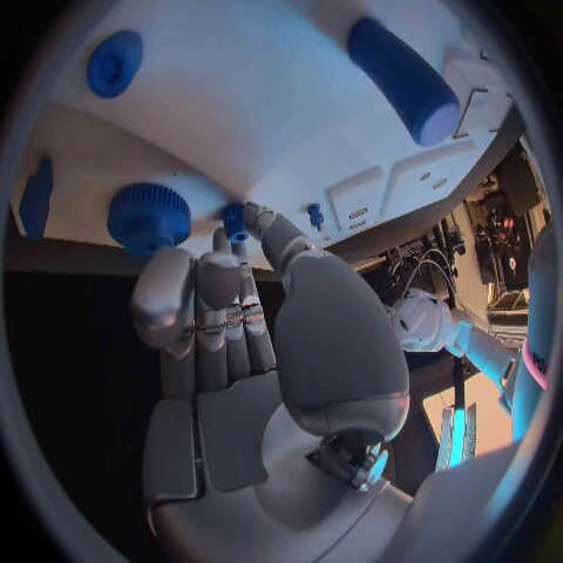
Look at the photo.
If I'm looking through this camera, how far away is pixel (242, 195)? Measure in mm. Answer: ~112 millimeters
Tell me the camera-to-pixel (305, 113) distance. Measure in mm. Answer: ~64 millimeters
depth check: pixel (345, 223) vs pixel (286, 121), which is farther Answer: Pixel (345, 223)
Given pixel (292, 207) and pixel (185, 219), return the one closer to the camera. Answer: Pixel (185, 219)
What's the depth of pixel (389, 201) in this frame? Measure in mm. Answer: ~152 millimeters
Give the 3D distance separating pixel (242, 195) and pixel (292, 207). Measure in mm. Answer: ~53 millimeters
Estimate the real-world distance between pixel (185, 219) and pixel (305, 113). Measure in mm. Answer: ~90 millimeters
